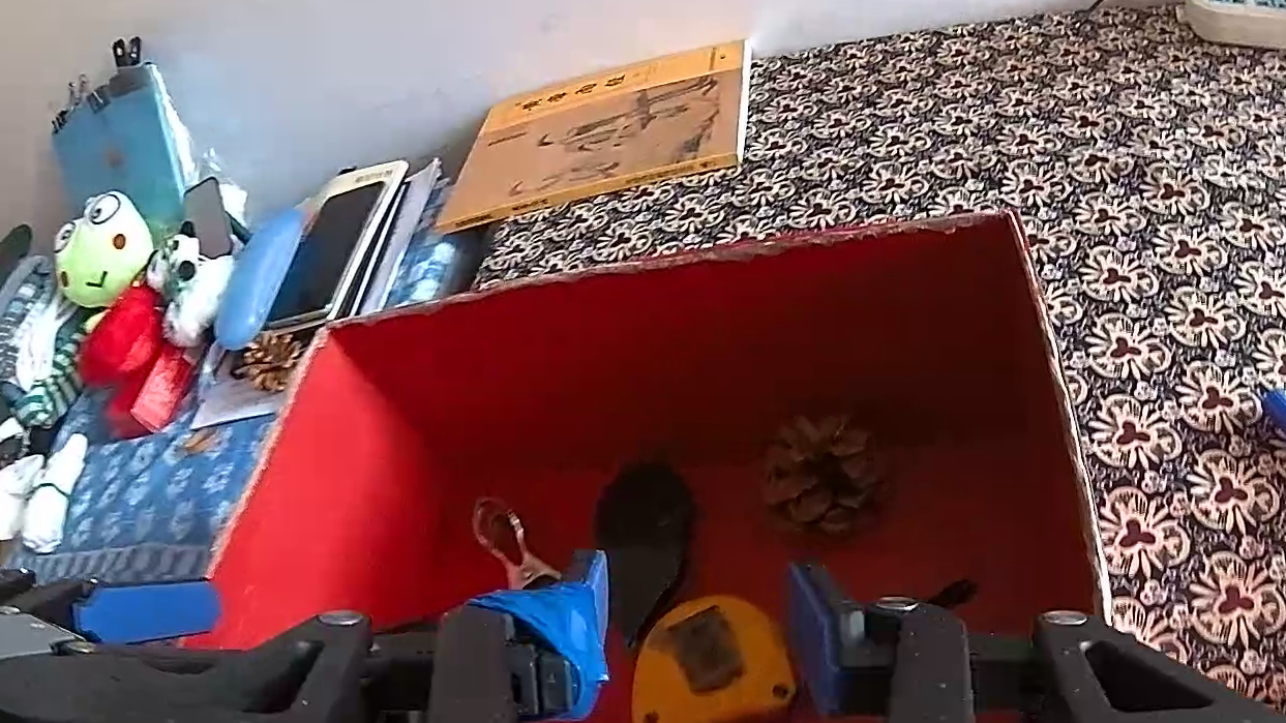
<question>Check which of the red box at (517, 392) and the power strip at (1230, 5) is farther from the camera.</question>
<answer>The power strip.</answer>
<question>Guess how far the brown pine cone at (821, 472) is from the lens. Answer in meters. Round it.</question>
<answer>0.30 m.</answer>
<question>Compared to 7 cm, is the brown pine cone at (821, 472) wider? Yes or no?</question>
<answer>No.</answer>
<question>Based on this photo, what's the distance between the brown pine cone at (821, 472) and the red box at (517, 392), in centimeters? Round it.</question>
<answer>13 cm.</answer>
